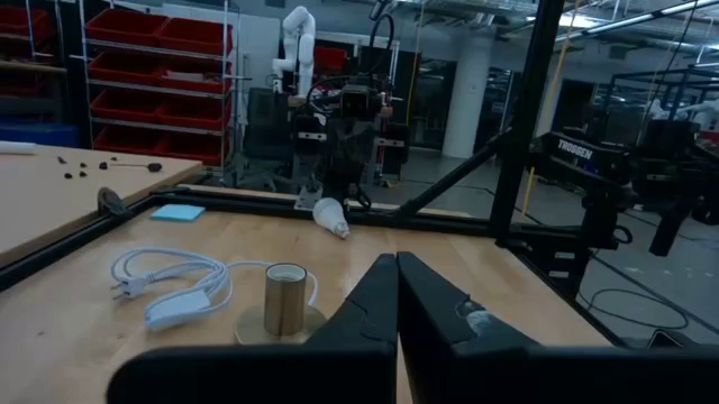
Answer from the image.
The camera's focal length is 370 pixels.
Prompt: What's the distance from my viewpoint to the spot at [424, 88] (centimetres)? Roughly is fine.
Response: 531 cm

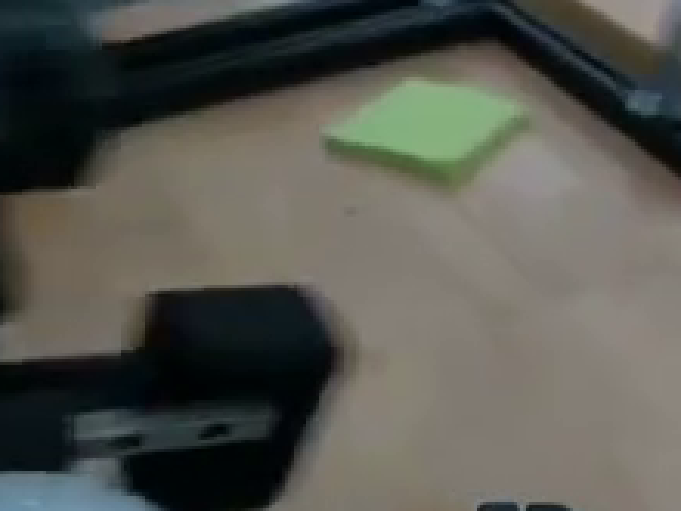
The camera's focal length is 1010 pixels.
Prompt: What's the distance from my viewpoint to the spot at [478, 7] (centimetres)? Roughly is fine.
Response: 61 cm

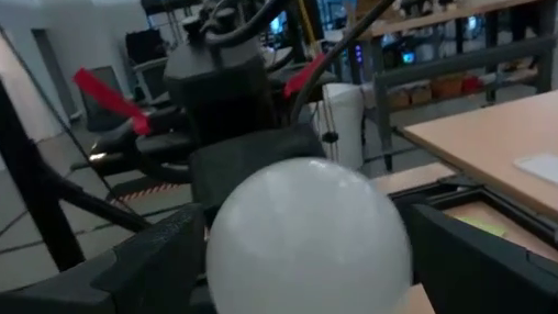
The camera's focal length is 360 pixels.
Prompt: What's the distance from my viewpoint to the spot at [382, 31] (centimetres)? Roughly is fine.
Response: 215 cm

